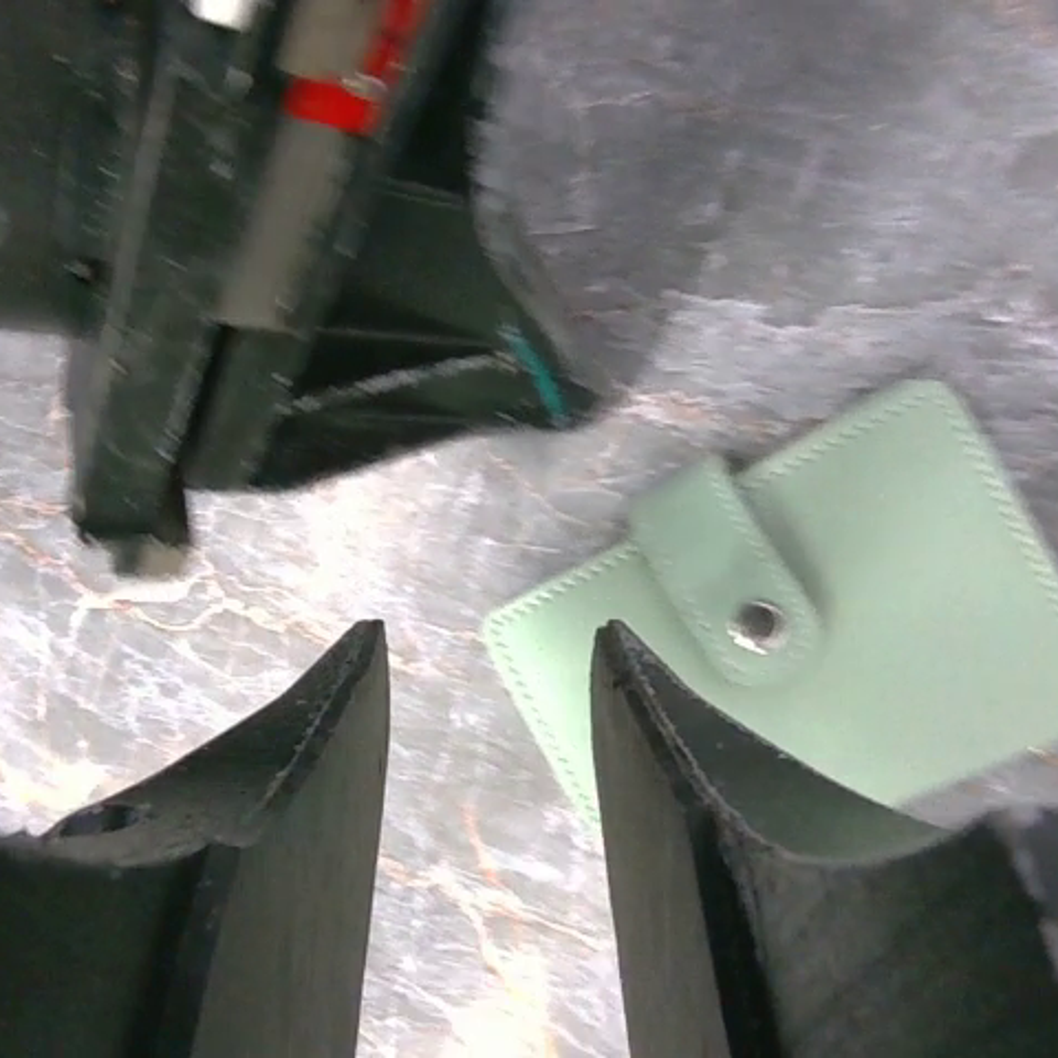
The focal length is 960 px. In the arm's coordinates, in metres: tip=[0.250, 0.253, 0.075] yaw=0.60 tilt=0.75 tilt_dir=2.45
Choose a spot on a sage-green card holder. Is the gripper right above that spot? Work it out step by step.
Sage-green card holder: pixel (838, 583)
Where the gripper would land: (566, 556)
Error right in the picture ≈ 0.056 m
Error up in the picture ≈ 0.002 m
Picture right, in the arm's axes = (cos(yaw), sin(yaw)) = (cos(0.60), sin(0.60)) = (0.825, 0.565)
Picture up, in the arm's axes = (-sin(yaw), cos(yaw)) = (-0.565, 0.825)
Move = error right × picture right + error up × picture up = 0.056 × (0.825, 0.565) + 0.002 × (-0.565, 0.825) = (0.045, 0.033) m
Target = tip + move = (0.250, 0.253) + (0.045, 0.033) = (0.295, 0.286) m
Distance to move = √(0.045² + 0.033²) = 0.056 m
Lined up (within 0.02 m)? 0.056 ≥ 0.02, so no
